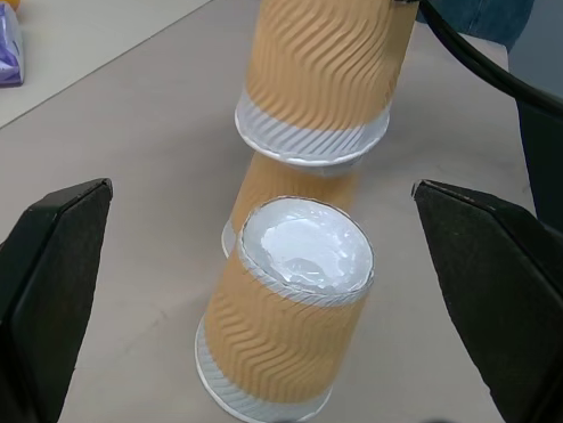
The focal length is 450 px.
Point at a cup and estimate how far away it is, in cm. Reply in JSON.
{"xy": [277, 324], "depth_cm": 16.6}
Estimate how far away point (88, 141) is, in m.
0.334
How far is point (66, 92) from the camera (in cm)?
38.2
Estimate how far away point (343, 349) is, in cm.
18.3
